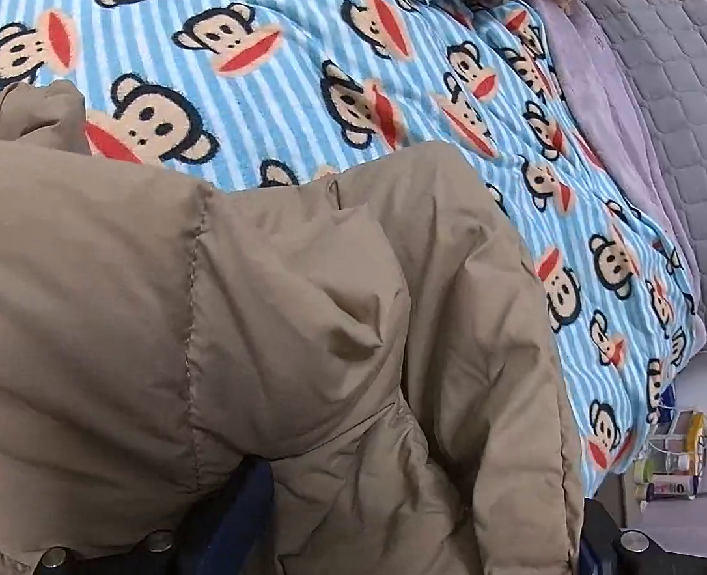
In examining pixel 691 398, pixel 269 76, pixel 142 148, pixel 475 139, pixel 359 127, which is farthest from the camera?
pixel 691 398

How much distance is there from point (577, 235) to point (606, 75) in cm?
40.1

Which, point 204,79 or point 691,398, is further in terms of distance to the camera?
point 691,398

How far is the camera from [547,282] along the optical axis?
1.130 ft

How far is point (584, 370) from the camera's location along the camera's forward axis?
342mm

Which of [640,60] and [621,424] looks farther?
[640,60]

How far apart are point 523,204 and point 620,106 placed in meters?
0.407

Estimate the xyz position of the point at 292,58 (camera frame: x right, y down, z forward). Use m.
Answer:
(-0.048, -0.170, 0.261)

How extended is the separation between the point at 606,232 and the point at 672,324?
0.602 ft

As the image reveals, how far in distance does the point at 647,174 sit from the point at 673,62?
0.321m

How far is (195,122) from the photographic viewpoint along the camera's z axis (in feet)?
0.705

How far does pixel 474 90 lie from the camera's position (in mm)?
373

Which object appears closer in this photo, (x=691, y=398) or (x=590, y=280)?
(x=590, y=280)

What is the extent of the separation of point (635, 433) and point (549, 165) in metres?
0.334

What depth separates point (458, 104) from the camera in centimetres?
32.0

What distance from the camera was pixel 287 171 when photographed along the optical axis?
9.53 inches

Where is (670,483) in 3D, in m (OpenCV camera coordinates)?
(0.807, 0.470, 0.696)

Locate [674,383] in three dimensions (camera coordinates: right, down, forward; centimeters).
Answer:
(92.2, 24.2, 86.4)

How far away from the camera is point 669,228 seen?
41.9 centimetres

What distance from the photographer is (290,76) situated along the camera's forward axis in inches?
10.14

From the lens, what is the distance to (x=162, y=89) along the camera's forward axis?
20.8 cm

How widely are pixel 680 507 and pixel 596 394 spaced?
84.0 centimetres

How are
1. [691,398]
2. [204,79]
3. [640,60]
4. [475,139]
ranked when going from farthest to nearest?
[691,398], [640,60], [475,139], [204,79]
